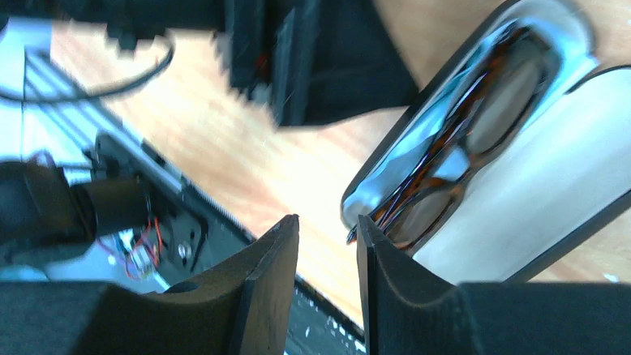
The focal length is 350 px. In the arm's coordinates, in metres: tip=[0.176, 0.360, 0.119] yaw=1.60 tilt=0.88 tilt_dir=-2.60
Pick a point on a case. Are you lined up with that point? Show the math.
Case: pixel (595, 149)
Spot straight below the gripper: (390, 198)
Error right in the picture ≈ 0.101 m
Error up in the picture ≈ 0.029 m
Picture right, in the arm's axes = (cos(yaw), sin(yaw)) = (cos(1.60), sin(1.60)) = (-0.029, 1.000)
Picture up, in the arm's axes = (-sin(yaw), cos(yaw)) = (-1.000, -0.029)
Move = error right × picture right + error up × picture up = 0.101 × (-0.029, 1.000) + 0.029 × (-1.000, -0.029) = (-0.032, 0.100) m
Target = tip + move = (0.176, 0.360) + (-0.032, 0.100) = (0.144, 0.460) m
Length of the move = √((-0.032)² + 0.100²) = 0.105 m
Lined up (within 0.02 m)? 0.105 ≥ 0.02, so no
